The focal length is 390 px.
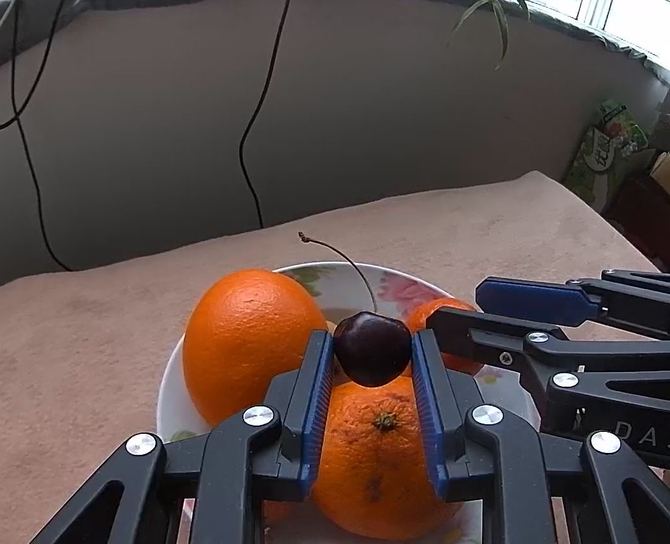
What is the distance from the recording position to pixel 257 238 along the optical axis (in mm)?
291

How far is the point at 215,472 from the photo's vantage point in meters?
0.066

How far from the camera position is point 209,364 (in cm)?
13.8

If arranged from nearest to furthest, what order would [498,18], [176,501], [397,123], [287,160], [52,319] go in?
[176,501] → [52,319] → [498,18] → [287,160] → [397,123]

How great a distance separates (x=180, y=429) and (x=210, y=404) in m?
0.034

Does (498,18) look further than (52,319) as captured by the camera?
Yes

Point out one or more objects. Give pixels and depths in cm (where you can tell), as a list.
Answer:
- small mandarin [431,315]
- dark cherry [373,350]: 11.7 cm
- pink cloth [29,390]

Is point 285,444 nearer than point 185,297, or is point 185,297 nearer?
point 285,444

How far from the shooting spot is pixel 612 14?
1248 millimetres

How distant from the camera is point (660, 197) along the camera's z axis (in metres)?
0.568

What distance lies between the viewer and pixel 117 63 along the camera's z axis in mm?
268

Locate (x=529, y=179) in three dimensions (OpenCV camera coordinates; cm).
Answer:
(22.3, -10.4, 40.3)

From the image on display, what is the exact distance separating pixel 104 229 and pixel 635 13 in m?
2.172

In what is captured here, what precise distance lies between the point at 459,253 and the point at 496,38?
336mm

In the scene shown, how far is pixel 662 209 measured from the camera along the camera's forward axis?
22.48 inches

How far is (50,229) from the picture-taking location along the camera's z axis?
0.331 meters

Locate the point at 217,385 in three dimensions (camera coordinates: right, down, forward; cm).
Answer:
(-4.4, 4.2, 13.7)

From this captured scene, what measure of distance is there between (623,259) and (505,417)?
0.346m
